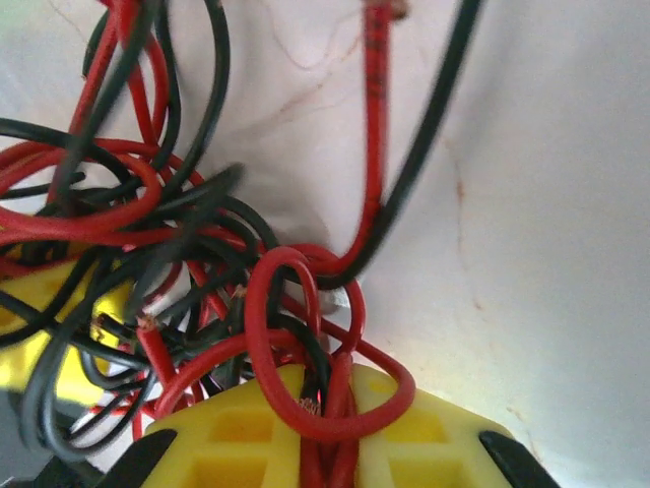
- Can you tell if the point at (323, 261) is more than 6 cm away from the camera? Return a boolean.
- True
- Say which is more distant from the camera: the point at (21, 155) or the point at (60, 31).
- The farther one is the point at (60, 31).
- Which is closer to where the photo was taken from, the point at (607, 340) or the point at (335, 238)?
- The closer one is the point at (607, 340).
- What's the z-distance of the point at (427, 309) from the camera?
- Estimated at 8.6 cm.
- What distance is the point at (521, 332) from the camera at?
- Approximately 7.6 cm.
